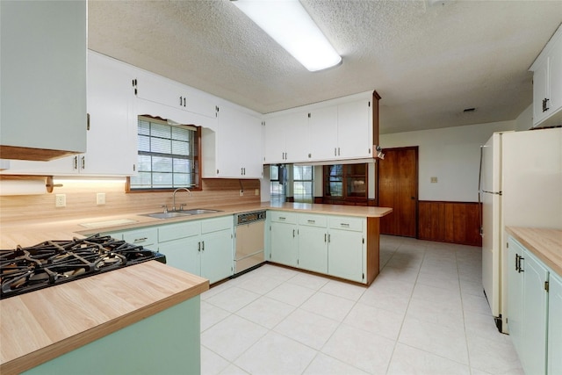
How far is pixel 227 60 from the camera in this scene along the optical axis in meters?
2.25

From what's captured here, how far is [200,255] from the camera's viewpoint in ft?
8.69

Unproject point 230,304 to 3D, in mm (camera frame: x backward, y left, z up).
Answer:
(-2412, 499, -1154)

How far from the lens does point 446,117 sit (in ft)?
13.6

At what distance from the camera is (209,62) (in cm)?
231

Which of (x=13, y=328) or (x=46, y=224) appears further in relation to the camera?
(x=46, y=224)

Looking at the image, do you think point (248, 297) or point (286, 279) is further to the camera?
point (286, 279)

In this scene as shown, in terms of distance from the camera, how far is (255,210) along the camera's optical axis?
3293mm

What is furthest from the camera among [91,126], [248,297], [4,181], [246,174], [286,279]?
[246,174]

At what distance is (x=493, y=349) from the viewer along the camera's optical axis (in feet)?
5.85

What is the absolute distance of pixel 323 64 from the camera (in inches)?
87.2

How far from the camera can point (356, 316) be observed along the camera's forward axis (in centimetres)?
221

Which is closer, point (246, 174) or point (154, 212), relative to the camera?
point (154, 212)

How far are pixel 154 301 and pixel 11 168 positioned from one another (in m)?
1.96

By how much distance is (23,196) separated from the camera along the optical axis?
204cm

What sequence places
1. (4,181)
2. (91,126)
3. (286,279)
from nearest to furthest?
(4,181)
(91,126)
(286,279)

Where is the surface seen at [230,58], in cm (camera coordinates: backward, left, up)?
(-222, 46, 117)

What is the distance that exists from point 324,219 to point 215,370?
1932mm

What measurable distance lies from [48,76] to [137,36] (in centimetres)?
168

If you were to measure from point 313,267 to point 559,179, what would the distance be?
238 centimetres

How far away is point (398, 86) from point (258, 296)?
112 inches

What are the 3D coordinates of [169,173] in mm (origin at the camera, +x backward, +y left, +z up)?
(-3137, 1427, 181)

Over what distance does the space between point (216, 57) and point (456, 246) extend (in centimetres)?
504
